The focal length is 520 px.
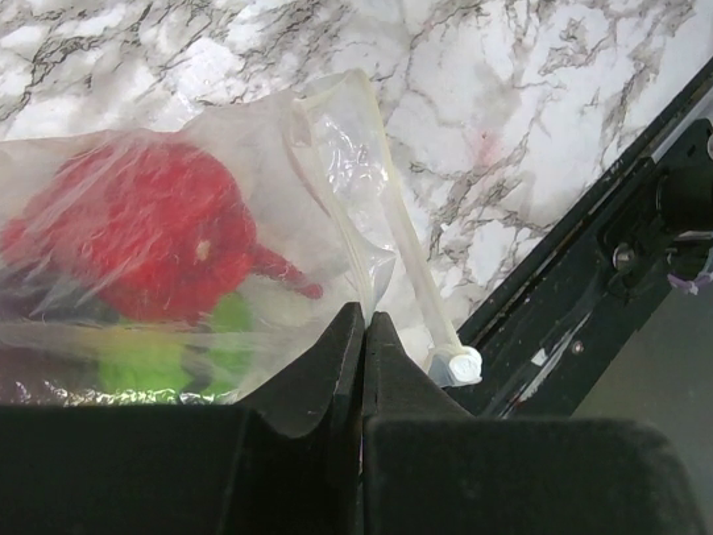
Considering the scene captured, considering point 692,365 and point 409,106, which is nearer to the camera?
point 409,106

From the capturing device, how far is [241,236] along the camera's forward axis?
283 millimetres

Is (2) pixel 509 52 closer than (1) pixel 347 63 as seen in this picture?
No

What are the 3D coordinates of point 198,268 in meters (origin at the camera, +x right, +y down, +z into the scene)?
(-0.081, 0.000, 0.270)

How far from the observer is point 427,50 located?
1.248ft

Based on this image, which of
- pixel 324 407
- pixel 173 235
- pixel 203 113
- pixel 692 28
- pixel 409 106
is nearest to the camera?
pixel 324 407

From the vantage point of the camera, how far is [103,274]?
26.1 cm

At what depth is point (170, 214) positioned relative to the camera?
27.3 centimetres

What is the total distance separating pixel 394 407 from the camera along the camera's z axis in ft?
0.257

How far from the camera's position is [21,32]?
0.280 meters

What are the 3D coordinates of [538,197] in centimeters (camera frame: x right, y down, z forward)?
(15.7, -6.1, 43.6)

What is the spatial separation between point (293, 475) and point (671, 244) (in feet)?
1.844

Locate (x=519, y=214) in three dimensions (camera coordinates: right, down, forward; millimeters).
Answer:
(138, -45, 429)

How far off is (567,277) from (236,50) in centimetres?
33.1

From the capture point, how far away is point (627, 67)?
1.544 feet

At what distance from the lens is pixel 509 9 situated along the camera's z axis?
0.408m

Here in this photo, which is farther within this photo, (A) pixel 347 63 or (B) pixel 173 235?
(A) pixel 347 63

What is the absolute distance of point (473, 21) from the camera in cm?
39.5

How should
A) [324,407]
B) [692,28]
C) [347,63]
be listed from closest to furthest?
[324,407] < [347,63] < [692,28]

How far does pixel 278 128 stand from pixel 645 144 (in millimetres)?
371

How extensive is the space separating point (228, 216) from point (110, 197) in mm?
62

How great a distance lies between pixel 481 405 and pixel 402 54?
285mm

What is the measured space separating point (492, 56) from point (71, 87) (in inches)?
11.73
